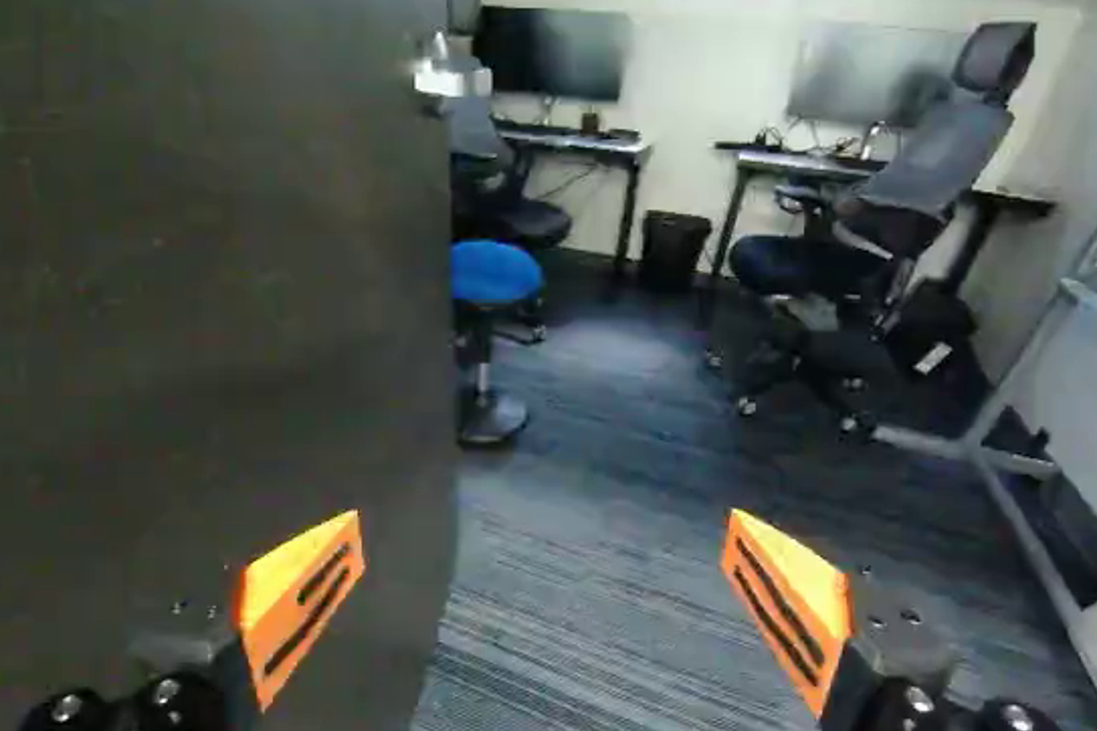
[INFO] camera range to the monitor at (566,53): 238.2 centimetres.
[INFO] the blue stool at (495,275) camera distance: 126.9 centimetres.
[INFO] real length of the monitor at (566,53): 77.3 centimetres.
